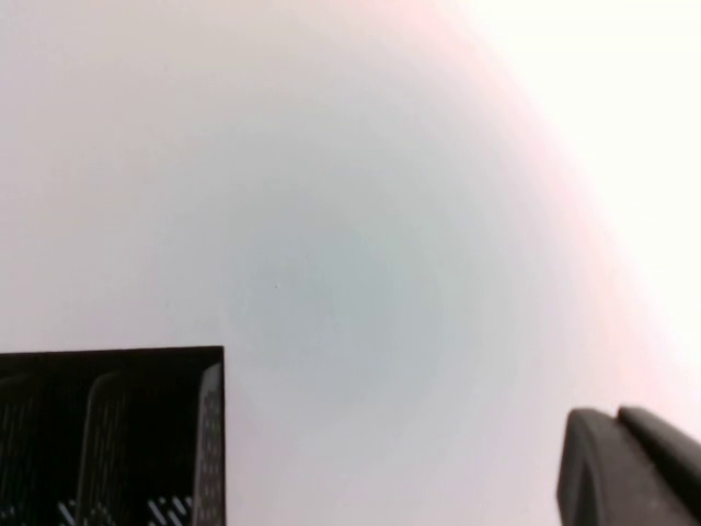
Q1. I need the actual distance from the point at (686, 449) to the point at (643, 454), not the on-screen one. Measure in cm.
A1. Around 0.7 cm, point to point.

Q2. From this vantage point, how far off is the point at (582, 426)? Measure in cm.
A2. It's about 10.6 cm away.

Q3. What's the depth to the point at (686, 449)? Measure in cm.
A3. Looks like 9.6 cm.

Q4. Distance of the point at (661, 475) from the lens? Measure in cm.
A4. It's roughly 9.0 cm from the lens.

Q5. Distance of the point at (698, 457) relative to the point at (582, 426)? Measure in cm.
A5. Roughly 1.7 cm in a straight line.

